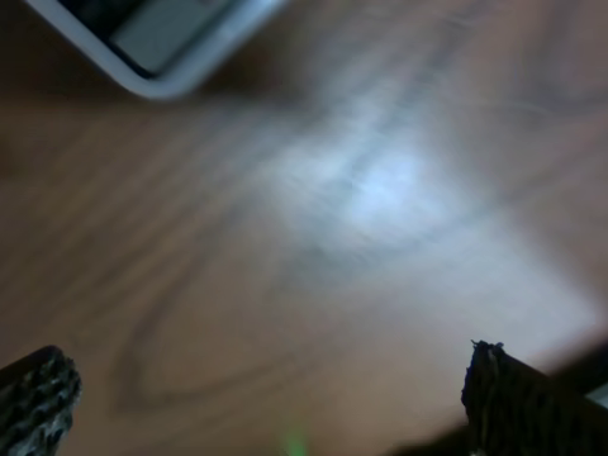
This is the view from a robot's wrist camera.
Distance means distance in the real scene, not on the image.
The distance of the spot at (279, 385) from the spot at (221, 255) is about 8.4 cm.
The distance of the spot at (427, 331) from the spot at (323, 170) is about 10.3 cm.
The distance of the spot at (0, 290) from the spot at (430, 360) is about 19.2 cm.
